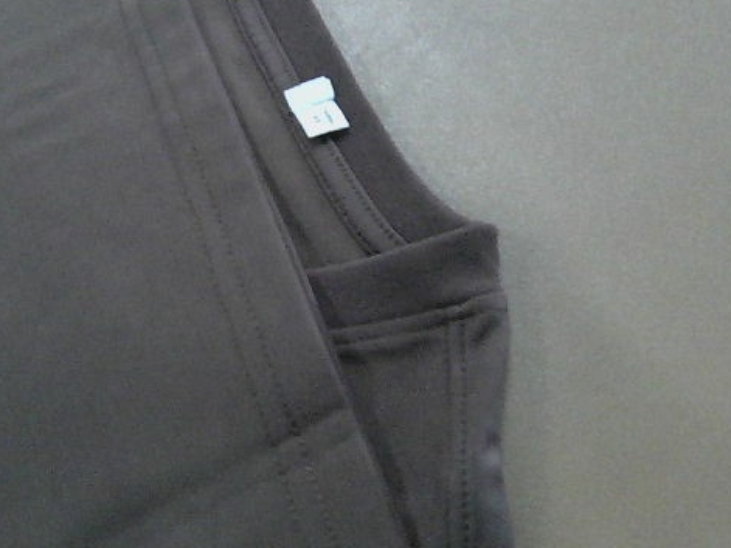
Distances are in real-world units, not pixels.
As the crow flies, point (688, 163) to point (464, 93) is 6.1 centimetres.
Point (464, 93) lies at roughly 20.5 centimetres from the camera.
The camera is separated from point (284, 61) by 21.3 centimetres.
